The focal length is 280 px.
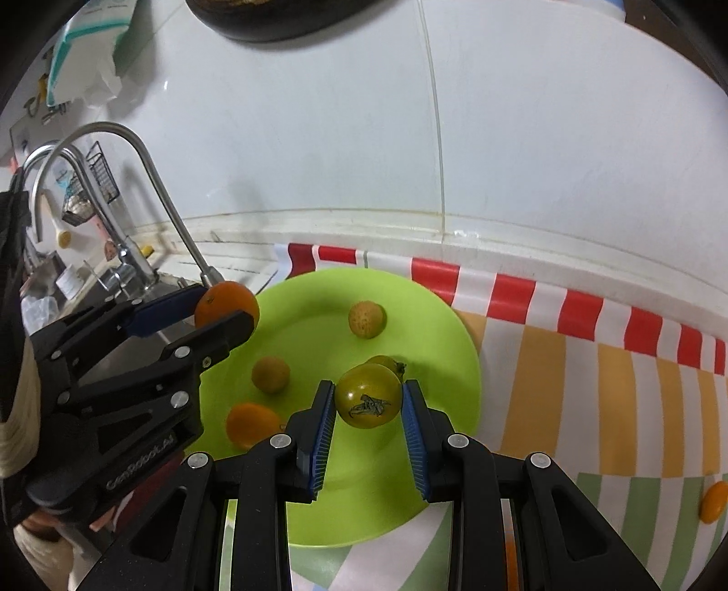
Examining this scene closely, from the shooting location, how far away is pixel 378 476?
0.449 ft

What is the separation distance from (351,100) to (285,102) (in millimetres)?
63

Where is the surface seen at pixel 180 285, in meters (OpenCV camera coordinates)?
(-0.184, -0.027, 0.228)

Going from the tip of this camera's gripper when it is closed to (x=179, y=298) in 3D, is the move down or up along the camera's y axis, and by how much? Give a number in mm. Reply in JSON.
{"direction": "up", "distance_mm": 45}

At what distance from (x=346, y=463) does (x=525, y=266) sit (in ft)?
0.637

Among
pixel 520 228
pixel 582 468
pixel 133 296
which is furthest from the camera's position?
pixel 133 296

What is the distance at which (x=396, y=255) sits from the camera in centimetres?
24.4

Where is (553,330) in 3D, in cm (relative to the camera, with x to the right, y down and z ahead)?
(14.9, 1.4, 19.1)

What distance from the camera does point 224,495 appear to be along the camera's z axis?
62 millimetres

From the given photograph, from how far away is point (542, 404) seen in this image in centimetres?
15.4

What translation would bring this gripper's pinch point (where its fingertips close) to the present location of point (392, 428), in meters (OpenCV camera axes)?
(0.013, 0.033, 0.031)

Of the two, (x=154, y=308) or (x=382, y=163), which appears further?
(x=382, y=163)

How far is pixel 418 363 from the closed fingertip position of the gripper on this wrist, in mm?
65

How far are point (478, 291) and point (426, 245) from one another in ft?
0.190

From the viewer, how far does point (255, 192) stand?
275 millimetres

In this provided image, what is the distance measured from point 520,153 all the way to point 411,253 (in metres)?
0.125

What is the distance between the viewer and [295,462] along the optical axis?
0.241ft

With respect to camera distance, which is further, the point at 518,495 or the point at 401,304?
the point at 401,304

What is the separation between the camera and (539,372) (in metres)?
0.170

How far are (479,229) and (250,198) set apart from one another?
247 millimetres

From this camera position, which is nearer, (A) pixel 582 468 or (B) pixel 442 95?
(A) pixel 582 468

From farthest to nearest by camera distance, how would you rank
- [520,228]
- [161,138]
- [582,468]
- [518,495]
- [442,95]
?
[161,138] > [520,228] > [442,95] > [582,468] > [518,495]

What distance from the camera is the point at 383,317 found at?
8.31 inches

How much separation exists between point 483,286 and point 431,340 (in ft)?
0.232

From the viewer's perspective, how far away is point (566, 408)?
147mm

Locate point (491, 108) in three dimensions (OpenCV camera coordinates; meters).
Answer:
(0.081, -0.135, 0.135)

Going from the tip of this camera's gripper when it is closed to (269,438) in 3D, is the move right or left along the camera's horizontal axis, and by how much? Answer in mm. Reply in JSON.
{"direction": "left", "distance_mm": 32}
